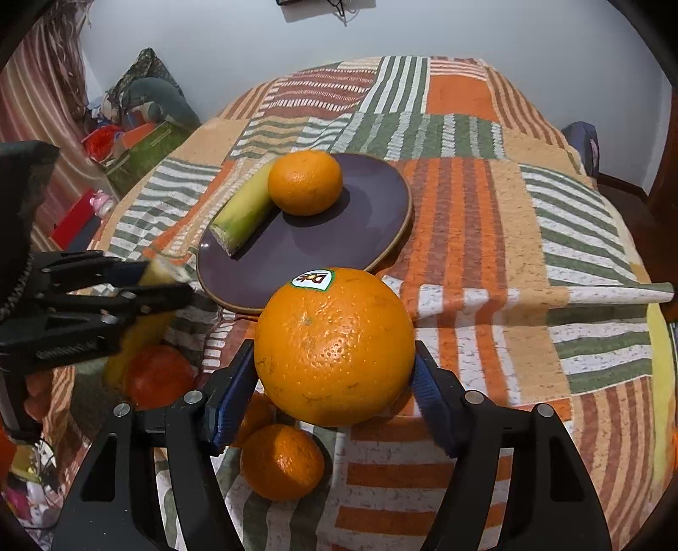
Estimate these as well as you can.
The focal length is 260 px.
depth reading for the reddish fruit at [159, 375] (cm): 12.2
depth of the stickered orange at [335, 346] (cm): 8.5
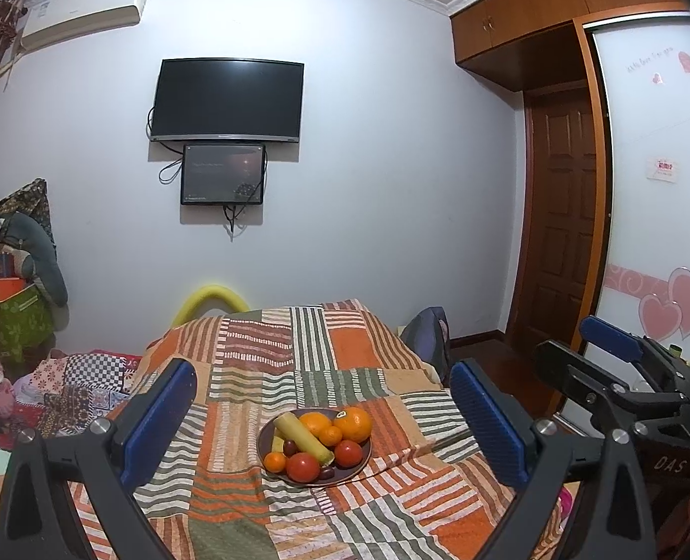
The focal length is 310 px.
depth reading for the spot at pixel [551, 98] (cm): 158.2
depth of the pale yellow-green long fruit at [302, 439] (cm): 43.6
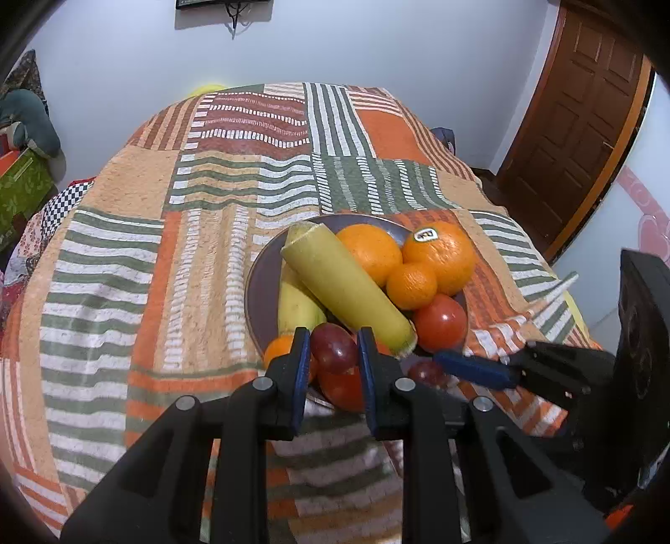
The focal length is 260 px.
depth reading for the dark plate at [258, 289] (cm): 20.0
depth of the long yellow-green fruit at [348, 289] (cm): 16.4
